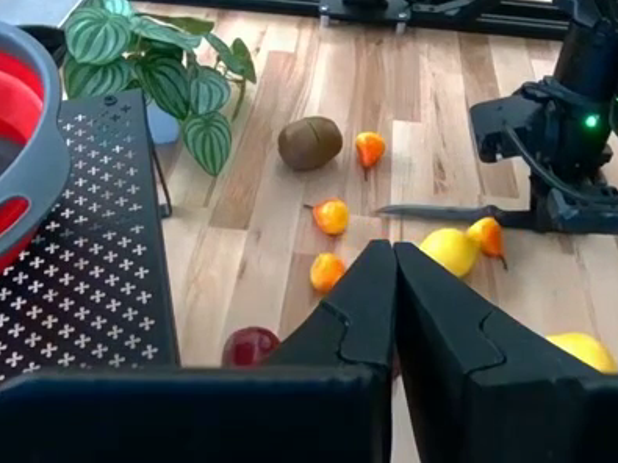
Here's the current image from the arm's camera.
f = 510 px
Q1. How wide do my fingers need to spread to hold the brownish-green oval fruit seen at (310, 141)?
[A] 10.2 cm [B] 3.9 cm [C] 6.3 cm
A1. [C] 6.3 cm

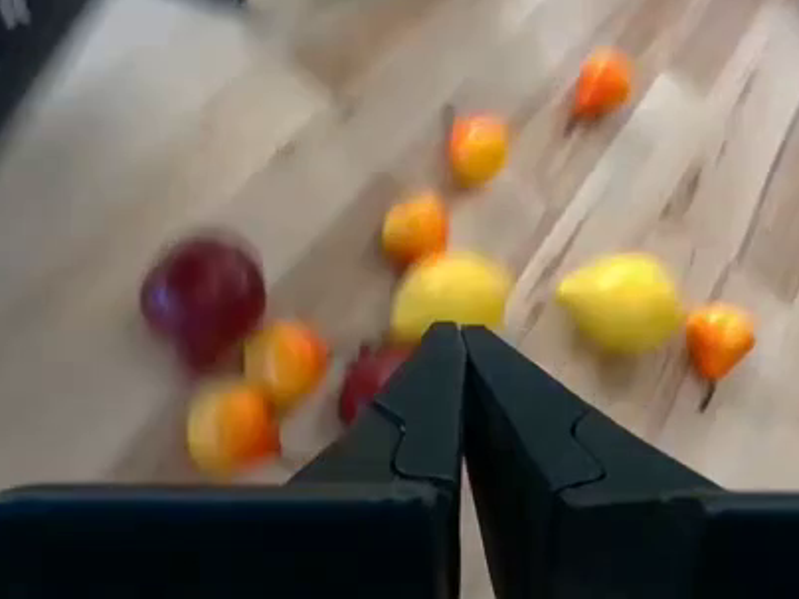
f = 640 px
Q2. How wide do my fingers need to spread to hold the dark red fruit seen at (202, 295)?
[A] 4.4 cm [B] 6.8 cm
A2. [A] 4.4 cm

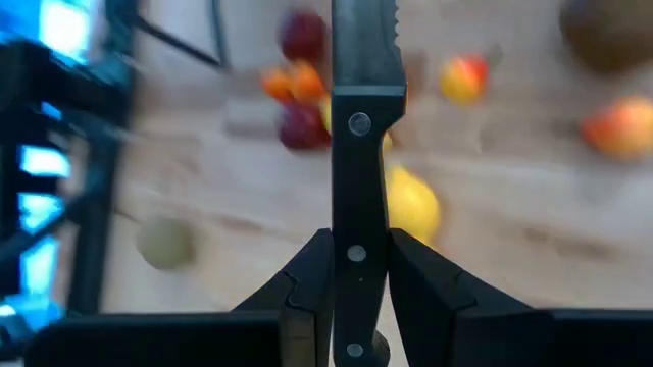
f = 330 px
Q3. How wide do my fingers need to spread to hold the orange fruit seen at (275, 80)? Give it in cm.
A3. 2.9 cm

